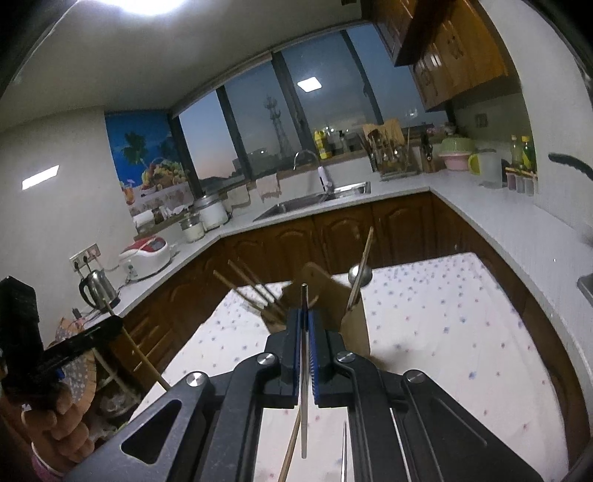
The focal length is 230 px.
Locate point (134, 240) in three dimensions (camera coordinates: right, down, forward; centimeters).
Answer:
(-128.4, -11.1, 141.0)

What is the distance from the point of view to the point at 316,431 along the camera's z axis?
0.255 meters

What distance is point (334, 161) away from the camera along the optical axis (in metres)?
1.644

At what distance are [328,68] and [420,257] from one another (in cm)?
170.4

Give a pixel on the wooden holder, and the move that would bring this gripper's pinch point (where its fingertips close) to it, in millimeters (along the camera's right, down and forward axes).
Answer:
(352, 329), offset (67, 64, 160)

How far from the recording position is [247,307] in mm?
641

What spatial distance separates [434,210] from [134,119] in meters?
2.619

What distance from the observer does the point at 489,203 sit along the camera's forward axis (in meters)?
0.604

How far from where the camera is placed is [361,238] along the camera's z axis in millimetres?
1313

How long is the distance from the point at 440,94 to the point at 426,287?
1.259 metres

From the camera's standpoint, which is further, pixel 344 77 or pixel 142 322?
pixel 344 77

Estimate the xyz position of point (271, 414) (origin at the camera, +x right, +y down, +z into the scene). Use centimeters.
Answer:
(-4.9, 25.9, 30.2)

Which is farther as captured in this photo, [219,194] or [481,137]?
[219,194]

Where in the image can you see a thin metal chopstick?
(304, 370)

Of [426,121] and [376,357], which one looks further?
[426,121]

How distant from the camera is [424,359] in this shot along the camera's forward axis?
0.303 m

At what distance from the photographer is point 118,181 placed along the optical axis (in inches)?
50.57

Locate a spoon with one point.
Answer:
(367, 276)

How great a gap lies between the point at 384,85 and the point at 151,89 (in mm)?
2027

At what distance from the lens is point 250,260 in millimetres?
1622
